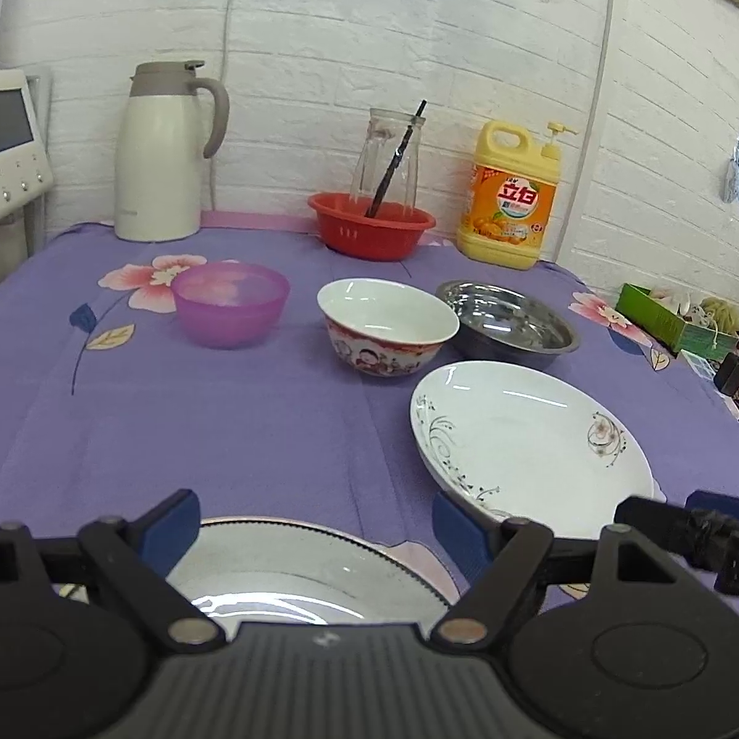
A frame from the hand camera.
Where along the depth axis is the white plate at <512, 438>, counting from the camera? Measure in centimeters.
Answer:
31.6 cm
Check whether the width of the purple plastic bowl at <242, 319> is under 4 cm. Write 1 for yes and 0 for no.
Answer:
0
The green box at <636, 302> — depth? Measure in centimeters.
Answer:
85.1 cm
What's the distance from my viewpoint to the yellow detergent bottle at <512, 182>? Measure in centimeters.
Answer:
62.5 cm
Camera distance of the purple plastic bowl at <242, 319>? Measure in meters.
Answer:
0.343 m
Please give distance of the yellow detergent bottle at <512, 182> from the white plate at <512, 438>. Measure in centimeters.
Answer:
49.1 cm
